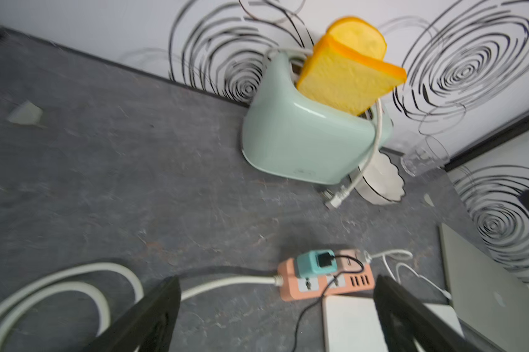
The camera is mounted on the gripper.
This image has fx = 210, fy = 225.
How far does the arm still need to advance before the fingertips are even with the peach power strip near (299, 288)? 0.123 m in the pointing direction.
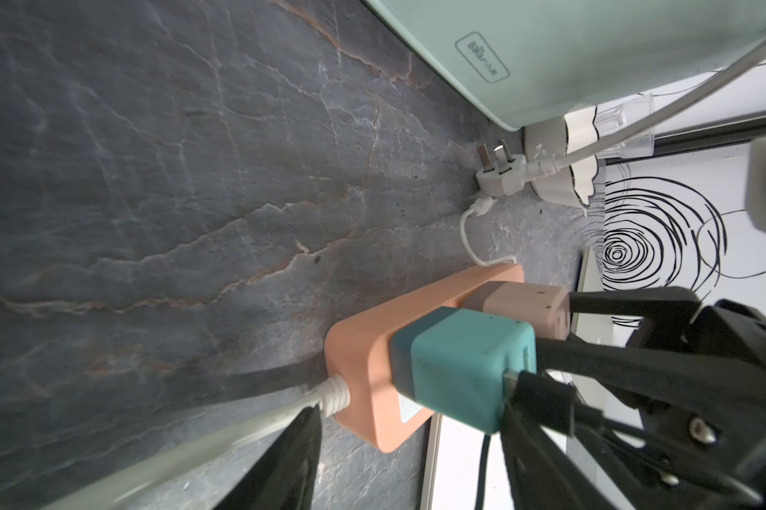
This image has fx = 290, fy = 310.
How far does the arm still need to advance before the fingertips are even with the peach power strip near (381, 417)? 0.013 m in the pointing direction.
